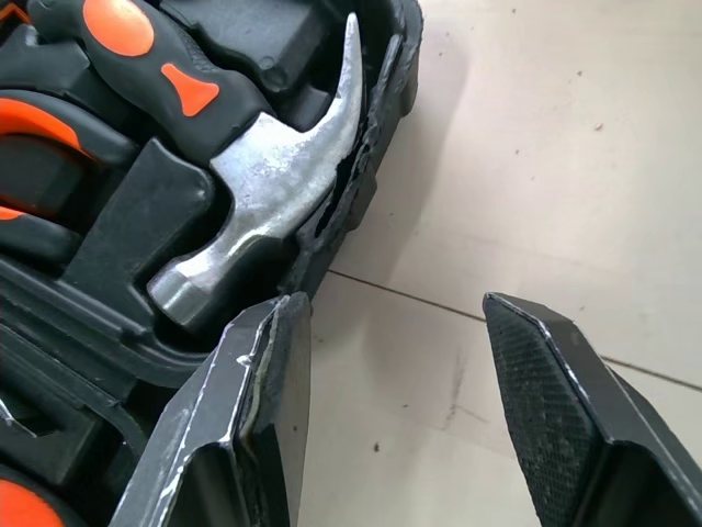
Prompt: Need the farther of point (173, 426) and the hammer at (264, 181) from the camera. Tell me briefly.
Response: That's the hammer at (264, 181).

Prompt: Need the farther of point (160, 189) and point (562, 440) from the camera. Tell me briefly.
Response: That's point (160, 189).

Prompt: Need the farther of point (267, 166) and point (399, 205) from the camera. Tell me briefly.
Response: That's point (399, 205).

